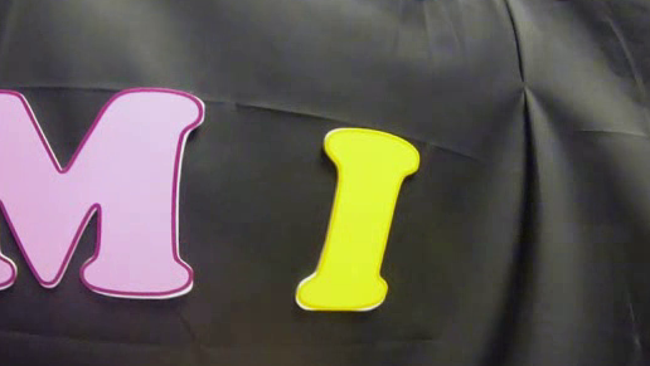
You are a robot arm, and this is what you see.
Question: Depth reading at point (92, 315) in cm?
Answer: 50.4 cm.

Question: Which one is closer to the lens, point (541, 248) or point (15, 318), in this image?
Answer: Point (15, 318).

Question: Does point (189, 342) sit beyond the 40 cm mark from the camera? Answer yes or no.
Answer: Yes.

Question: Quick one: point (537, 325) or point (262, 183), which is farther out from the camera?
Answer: Point (537, 325).

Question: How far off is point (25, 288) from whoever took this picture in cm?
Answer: 45.6 cm.

